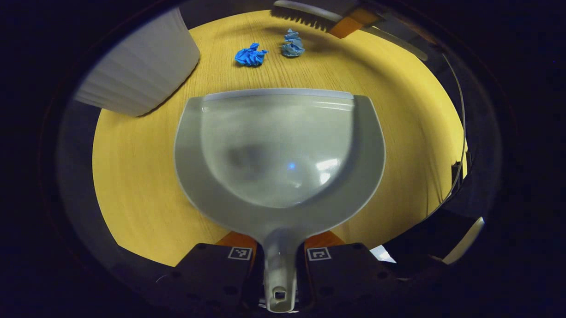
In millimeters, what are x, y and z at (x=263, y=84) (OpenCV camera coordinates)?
(-24, -108, 164)

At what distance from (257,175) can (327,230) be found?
9.5cm

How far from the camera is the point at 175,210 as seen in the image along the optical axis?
0.146m

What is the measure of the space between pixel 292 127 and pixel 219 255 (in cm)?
15.2

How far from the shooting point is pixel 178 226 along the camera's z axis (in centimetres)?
14.4

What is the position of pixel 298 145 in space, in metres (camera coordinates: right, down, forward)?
(0.017, -0.017, 0.162)

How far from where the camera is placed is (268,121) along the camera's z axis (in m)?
0.160

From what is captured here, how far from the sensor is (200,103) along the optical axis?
146mm

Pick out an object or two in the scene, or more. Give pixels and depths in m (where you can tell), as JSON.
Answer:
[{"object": "round wooden table", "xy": [136, 179]}, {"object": "white ribbed garbage bin", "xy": [139, 71]}, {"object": "grey dustpan", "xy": [279, 147], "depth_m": 0.161}, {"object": "broom", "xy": [308, 14]}]

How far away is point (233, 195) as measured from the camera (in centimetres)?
14.6

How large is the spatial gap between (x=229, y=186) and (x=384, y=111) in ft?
0.782

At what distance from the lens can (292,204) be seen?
0.149m

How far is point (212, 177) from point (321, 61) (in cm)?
23.4

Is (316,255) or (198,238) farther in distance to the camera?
(198,238)

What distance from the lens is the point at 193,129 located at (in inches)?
5.64

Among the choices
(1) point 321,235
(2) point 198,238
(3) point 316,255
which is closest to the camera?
(3) point 316,255

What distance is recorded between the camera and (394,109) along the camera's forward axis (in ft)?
0.559
